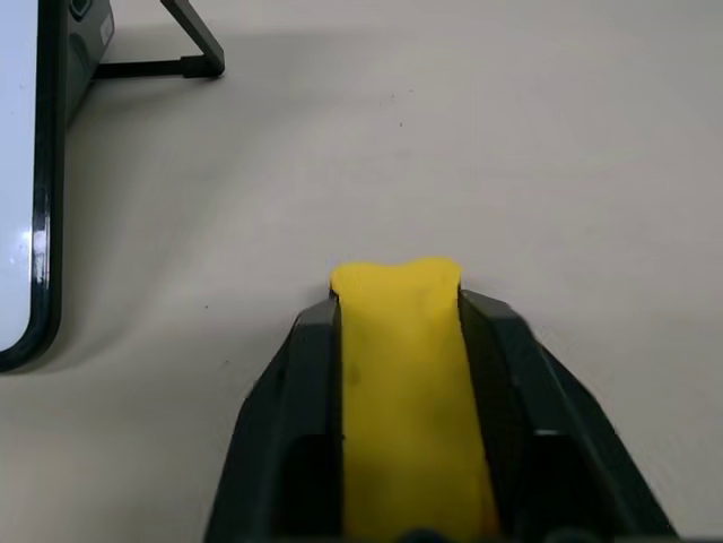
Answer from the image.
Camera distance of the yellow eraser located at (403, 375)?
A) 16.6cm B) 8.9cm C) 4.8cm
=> B) 8.9cm
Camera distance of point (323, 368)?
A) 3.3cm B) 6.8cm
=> B) 6.8cm
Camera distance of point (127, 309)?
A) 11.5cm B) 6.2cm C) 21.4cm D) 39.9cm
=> A) 11.5cm
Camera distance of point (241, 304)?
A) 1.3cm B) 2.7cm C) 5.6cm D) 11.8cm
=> D) 11.8cm
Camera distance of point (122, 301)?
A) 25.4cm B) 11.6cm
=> B) 11.6cm
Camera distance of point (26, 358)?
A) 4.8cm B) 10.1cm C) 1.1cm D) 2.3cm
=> B) 10.1cm
